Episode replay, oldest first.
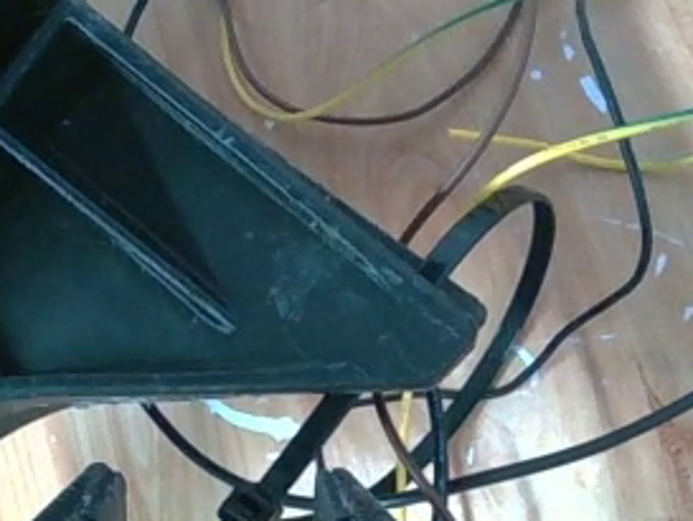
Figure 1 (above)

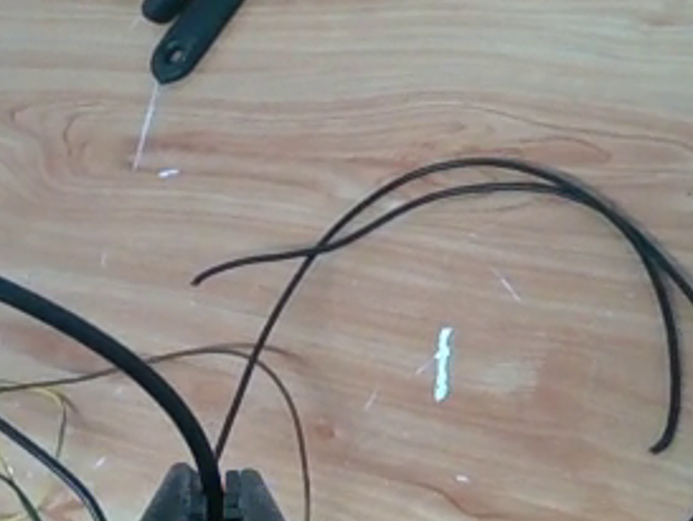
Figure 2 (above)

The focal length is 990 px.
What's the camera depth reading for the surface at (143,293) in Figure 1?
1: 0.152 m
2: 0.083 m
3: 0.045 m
1
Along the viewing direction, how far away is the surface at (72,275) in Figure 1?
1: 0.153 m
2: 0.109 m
1
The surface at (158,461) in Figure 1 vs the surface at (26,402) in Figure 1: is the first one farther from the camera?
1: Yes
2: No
1
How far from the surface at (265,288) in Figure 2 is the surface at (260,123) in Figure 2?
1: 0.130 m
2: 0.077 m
2
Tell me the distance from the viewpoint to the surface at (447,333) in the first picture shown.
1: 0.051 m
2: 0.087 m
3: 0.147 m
3
